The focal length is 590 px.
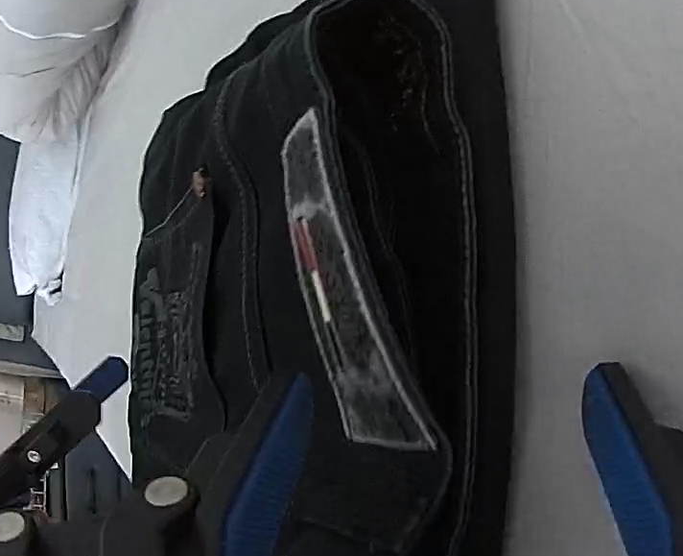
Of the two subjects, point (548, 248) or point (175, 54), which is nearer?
point (548, 248)

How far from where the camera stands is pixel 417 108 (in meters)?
0.163

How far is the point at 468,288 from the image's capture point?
0.493 ft

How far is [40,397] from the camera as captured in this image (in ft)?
5.375

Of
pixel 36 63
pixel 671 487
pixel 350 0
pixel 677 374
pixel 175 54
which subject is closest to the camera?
pixel 671 487

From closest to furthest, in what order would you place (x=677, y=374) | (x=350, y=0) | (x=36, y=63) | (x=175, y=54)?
(x=677, y=374), (x=350, y=0), (x=175, y=54), (x=36, y=63)

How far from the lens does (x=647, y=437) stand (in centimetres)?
8.8

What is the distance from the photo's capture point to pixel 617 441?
9.3cm

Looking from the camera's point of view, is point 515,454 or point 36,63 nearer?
point 515,454

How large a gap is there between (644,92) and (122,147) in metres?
0.662

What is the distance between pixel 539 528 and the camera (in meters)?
0.137

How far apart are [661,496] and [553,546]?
69 mm

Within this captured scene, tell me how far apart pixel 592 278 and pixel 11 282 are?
1709 mm

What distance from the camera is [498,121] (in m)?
0.155

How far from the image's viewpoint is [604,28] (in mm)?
131

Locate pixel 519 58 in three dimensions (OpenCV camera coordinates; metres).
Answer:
(0.051, -0.064, 0.157)

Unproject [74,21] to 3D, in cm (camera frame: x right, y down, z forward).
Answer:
(-44.5, -38.6, 80.4)

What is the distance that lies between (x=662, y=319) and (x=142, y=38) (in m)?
0.777

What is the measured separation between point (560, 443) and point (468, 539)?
36 millimetres

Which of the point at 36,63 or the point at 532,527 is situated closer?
the point at 532,527

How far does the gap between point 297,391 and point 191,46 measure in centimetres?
43.6

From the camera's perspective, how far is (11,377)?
1570 mm

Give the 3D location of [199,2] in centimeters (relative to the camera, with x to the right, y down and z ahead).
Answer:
(-14.1, -24.7, 48.9)
